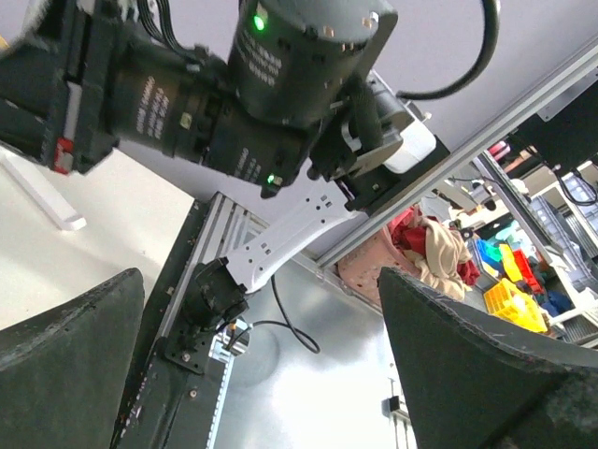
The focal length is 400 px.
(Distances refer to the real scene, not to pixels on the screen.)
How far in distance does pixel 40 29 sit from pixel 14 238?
1.538 feet

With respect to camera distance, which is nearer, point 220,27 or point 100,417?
point 100,417

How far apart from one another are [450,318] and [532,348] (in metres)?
0.02

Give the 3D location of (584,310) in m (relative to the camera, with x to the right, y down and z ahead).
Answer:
(2.461, 0.741, 3.663)

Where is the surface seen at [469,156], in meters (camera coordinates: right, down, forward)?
(0.311, -0.125, 0.764)

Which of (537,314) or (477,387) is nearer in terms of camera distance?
(477,387)

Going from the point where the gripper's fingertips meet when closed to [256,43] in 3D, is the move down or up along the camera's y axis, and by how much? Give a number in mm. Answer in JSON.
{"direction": "up", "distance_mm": 94}

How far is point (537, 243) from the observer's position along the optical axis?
882 millimetres

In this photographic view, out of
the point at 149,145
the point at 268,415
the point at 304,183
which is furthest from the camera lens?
the point at 304,183

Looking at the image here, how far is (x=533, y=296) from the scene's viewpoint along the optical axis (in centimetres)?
392.9

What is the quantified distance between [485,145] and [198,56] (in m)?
0.66

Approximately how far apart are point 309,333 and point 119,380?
0.73 metres

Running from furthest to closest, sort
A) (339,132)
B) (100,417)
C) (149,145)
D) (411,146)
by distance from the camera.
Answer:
1. (411,146)
2. (339,132)
3. (149,145)
4. (100,417)

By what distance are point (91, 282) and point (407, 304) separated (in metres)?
0.58

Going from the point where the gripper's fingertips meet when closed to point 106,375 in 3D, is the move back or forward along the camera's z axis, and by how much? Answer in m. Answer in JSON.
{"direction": "back", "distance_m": 0.041}

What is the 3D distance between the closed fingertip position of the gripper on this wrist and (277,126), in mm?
93

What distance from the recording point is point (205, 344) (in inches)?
24.96

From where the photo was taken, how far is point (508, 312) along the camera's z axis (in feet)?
11.12

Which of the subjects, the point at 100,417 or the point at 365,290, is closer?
the point at 100,417

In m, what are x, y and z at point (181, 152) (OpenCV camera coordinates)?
(-0.065, -0.040, 0.218)

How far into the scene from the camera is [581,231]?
4.15 meters

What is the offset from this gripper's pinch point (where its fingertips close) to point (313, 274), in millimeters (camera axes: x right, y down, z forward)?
(46, 99, 799)

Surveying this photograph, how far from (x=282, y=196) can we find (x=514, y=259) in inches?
146.52

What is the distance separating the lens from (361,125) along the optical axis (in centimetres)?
22.9

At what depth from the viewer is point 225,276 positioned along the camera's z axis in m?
0.56

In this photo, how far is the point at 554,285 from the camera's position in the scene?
4.04 meters

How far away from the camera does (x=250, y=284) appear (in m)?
0.56
